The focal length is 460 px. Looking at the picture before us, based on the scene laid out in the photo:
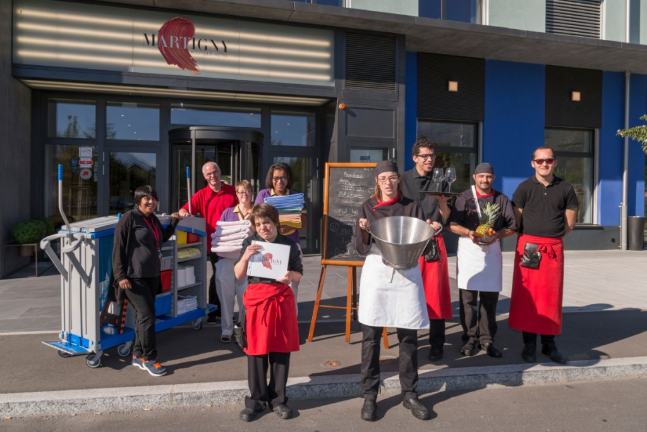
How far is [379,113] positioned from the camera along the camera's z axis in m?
10.5

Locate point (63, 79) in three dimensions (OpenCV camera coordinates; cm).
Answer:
(-495, -260, 882)

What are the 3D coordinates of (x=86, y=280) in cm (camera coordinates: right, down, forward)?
(-209, 57, 408)

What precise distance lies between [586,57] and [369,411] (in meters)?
12.2

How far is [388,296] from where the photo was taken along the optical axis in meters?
3.41

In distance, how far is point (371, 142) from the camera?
411 inches

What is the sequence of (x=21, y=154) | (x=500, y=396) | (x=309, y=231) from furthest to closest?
(x=309, y=231), (x=21, y=154), (x=500, y=396)

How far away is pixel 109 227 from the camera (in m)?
4.25

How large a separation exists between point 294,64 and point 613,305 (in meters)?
7.42

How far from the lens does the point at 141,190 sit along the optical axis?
4129mm

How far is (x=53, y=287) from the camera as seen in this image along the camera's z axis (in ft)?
24.7

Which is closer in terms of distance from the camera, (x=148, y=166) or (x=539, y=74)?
(x=148, y=166)

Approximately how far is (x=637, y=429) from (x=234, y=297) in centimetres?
360

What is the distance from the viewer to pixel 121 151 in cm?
1015

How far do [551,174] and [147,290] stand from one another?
3.87m

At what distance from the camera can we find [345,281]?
8.45 m

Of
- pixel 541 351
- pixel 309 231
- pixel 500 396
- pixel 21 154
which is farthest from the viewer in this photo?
pixel 309 231

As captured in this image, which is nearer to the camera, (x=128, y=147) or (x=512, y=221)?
(x=512, y=221)

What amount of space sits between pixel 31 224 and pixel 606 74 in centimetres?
1497

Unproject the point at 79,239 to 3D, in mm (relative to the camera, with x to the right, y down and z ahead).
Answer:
(-2144, 206, 4078)

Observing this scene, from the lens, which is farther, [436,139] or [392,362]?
[436,139]

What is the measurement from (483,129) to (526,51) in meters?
2.13

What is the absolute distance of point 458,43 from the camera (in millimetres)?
11102
